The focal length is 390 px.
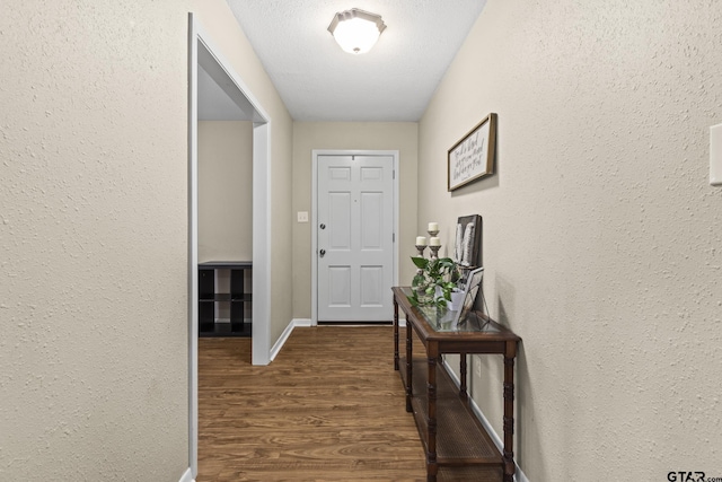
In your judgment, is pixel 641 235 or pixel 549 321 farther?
pixel 549 321

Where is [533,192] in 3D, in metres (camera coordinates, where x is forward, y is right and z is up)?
(1.52, 0.68, 0.19)

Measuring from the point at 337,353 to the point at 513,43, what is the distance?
266 centimetres

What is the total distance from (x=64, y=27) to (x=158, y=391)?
44.9 inches

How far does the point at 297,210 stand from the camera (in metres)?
4.31

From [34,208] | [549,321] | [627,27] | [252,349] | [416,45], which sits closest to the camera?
[34,208]

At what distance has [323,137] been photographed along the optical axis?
433 cm

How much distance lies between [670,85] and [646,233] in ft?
1.09

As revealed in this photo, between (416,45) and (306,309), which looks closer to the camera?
(416,45)

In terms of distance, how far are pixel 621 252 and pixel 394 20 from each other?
1.91 meters

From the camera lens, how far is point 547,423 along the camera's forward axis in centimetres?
140

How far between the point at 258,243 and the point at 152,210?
5.85ft

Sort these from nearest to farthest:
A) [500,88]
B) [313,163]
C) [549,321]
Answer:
[549,321] < [500,88] < [313,163]

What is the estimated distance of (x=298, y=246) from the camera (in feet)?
14.2

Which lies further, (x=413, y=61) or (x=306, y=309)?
(x=306, y=309)

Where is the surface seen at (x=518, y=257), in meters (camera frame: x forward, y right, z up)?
(1.68, 0.68, -0.07)

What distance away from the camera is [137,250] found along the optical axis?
4.03 feet

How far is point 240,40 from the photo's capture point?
2326 mm

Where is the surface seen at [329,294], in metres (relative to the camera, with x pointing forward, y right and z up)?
(4.44, -0.36, -0.61)

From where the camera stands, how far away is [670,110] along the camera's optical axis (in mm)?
854

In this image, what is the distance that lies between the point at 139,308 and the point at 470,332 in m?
1.28

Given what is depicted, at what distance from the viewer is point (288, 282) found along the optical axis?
4.07 m

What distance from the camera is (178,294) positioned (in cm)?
153
